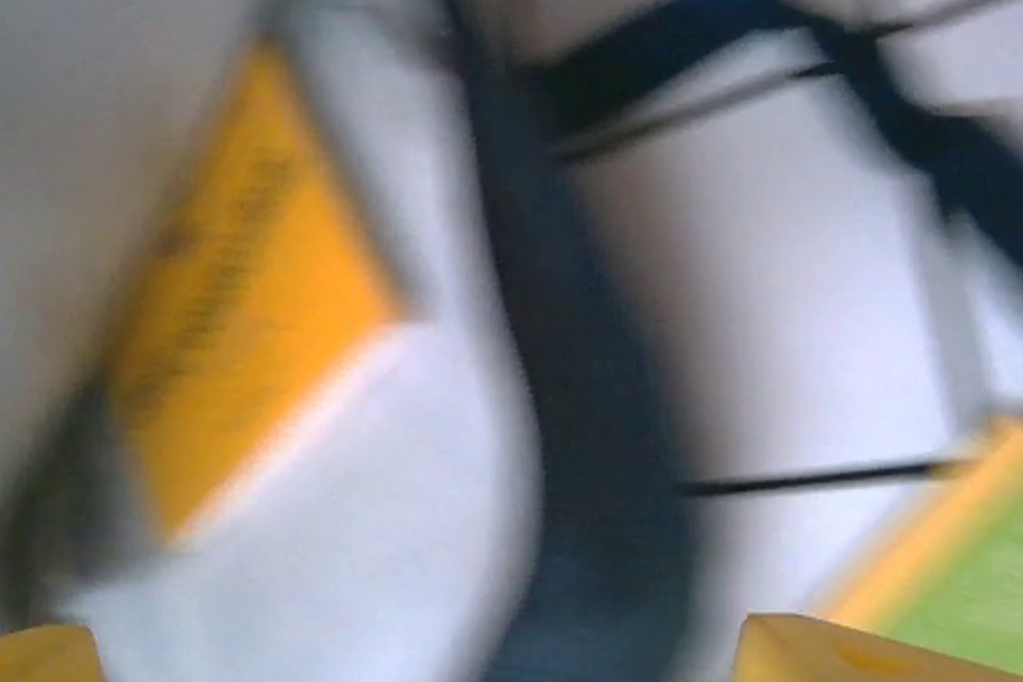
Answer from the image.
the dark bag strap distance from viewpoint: 8.0 inches
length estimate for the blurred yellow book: 5.2 inches
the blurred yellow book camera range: 11.1 inches
